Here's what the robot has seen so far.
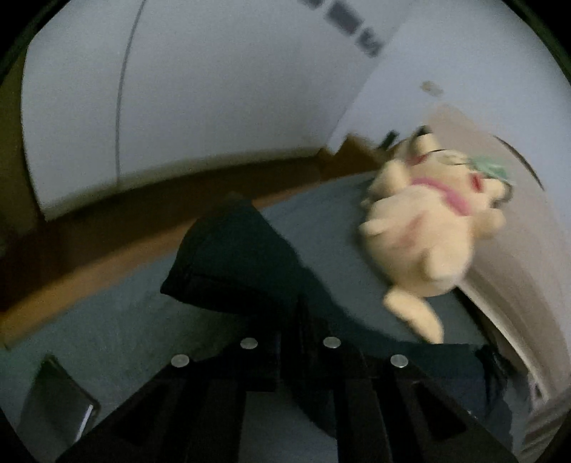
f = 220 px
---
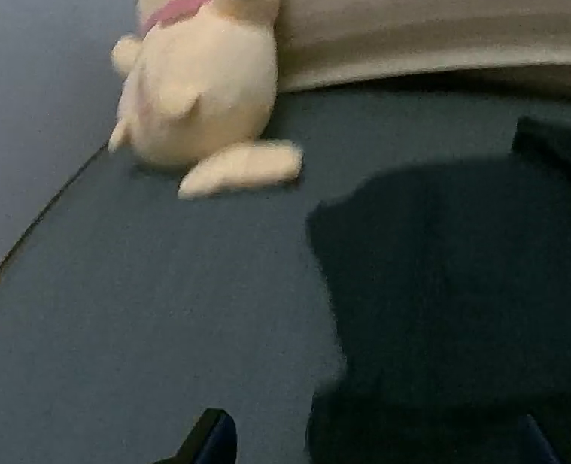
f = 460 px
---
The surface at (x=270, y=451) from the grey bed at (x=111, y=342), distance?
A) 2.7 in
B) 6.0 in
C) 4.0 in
B
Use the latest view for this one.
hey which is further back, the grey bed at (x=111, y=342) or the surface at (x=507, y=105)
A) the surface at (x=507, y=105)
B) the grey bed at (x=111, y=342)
A
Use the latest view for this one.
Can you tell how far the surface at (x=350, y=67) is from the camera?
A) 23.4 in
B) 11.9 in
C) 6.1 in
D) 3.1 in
A
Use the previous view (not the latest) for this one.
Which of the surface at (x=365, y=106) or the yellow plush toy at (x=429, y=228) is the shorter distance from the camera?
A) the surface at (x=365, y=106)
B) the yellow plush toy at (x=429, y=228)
B
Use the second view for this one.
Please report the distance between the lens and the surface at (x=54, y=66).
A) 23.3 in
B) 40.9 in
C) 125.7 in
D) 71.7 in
B
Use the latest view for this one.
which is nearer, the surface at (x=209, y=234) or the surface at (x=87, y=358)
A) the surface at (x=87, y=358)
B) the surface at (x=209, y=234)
A
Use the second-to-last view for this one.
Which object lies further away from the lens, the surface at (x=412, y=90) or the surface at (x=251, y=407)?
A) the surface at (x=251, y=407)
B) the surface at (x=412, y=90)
B
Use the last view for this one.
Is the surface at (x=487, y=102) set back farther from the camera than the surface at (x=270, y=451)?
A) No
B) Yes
B
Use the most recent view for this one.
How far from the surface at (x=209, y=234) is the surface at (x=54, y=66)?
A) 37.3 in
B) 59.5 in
A
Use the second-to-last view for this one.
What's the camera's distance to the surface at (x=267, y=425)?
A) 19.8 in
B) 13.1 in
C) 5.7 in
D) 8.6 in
C
